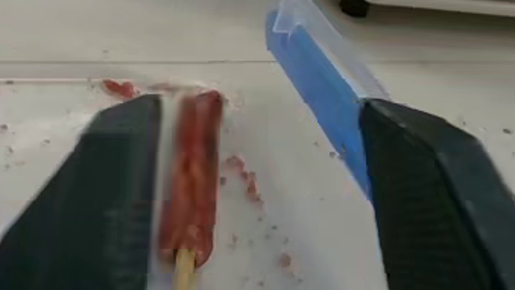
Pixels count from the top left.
Q1. Is the sausage narrow enough for the fingers, given they open to 3.7 cm? Answer yes or no.
A1. yes

Q2. What should the robot do to move the sausage at (187, 222) to where the wooden skewer at (184, 260) is? Give the distances along the camera's left/right, up/down and forward/back. Report lengths in centimeters. A rough figure will do. Use signs: + is right and down and forward.
A2. (0, 1, -1)

